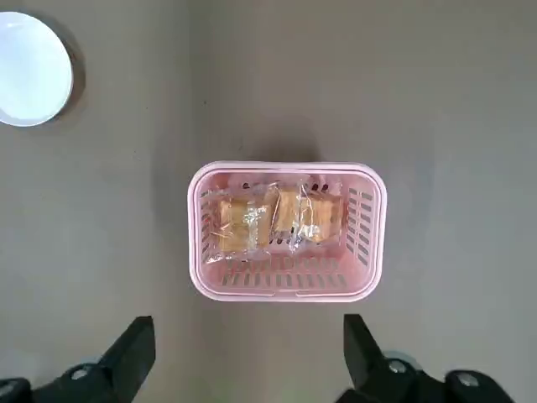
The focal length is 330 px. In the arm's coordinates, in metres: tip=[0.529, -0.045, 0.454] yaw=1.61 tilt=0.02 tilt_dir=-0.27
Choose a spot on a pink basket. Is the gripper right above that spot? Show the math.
Pink basket: at (341, 273)
Where the gripper would land: (266, 209)
Gap right in the picture ~ 0.110 m
Gap up in the picture ~ -0.094 m
Picture right, in the arm's axes = (cos(yaw), sin(yaw)) = (cos(1.61), sin(1.61)) = (-0.039, 0.999)
Picture up, in the arm's axes = (-sin(yaw), cos(yaw)) = (-0.999, -0.039)
Move = gap right * picture right + gap up * picture up = 0.110 * (-0.039, 0.999) + (-0.094) * (-0.999, -0.039) = (0.090, 0.114) m
New position = tip + move = (0.529, -0.045) + (0.090, 0.114) = (0.619, 0.069) m
Distance to move = sqrt(0.090**2 + 0.114**2) = 0.145 m
Lined up (within 0.02 m)? 0.145 >= 0.02, so no
